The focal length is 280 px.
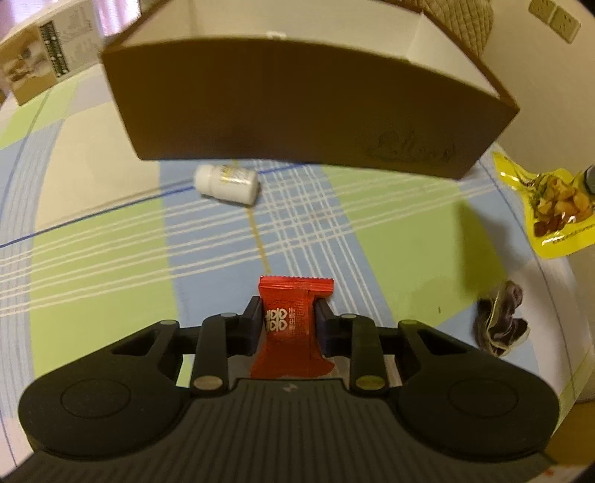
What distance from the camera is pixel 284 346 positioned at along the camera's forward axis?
133mm

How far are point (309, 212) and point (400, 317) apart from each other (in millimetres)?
111

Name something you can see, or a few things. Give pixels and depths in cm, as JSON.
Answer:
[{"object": "small white plastic pill bottle", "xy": [227, 184], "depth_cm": 20.2}, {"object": "crumpled dark wrapper", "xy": [500, 321], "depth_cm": 15.6}]

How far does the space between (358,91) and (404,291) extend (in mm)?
154

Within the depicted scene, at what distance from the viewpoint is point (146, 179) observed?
8.70 inches

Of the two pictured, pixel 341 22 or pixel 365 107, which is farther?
pixel 341 22

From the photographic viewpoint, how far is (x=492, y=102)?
161mm

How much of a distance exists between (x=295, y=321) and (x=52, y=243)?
0.738 feet

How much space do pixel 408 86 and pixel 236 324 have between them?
0.609 feet

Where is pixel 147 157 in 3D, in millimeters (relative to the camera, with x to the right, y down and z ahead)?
(-132, -73, 225)

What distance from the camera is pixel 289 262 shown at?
20.3 cm

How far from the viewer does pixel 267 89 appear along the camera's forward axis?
17.1 cm

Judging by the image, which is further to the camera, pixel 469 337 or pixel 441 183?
pixel 441 183

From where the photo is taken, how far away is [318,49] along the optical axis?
5.59 inches

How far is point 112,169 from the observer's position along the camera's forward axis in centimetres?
22.2

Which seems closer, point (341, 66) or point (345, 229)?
point (341, 66)

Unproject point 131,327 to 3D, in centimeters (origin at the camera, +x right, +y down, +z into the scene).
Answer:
(-11.3, 6.5, 16.6)

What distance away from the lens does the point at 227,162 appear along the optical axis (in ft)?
0.776
